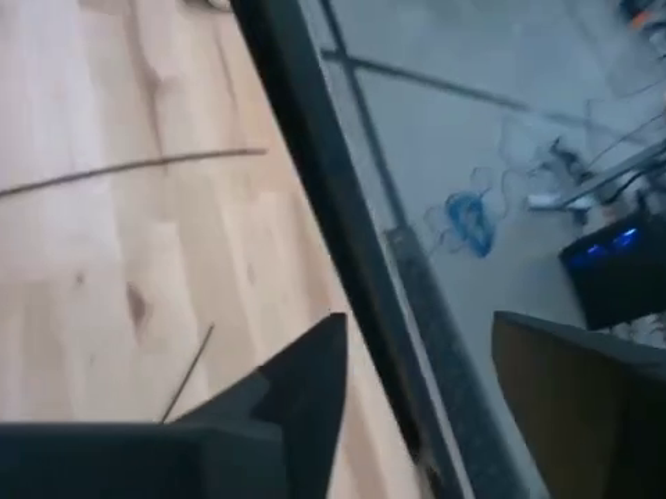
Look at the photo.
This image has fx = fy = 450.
Operator: At what distance from the camera does the spot at pixel (43, 112) appear?
Robot: The z-distance from the camera to the spot at pixel (43, 112) is 0.381m.
Operator: The spot at pixel (636, 309) is how far from the camera?
Robot: From the viewpoint of this photo, the spot at pixel (636, 309) is 2.049m away.
Operator: When you look at this picture and think about how far things are from the camera, which would you say is nearer, the spot at pixel (244, 243) or the spot at pixel (602, 416)?
Robot: Of the spot at pixel (244, 243) and the spot at pixel (602, 416), the one in front from the camera's view is the spot at pixel (602, 416).
Operator: Does the gap between the lens and the spot at pixel (3, 63) exceed 0.2m?
Robot: yes
Operator: At what distance from the camera does the spot at pixel (157, 29) appear?
Robot: Relative to the camera, the spot at pixel (157, 29) sits at a depth of 0.475m.
Operator: From where this photo was taken, how far away is the spot at pixel (142, 137)?
Robot: The spot at pixel (142, 137) is at a depth of 0.416m.
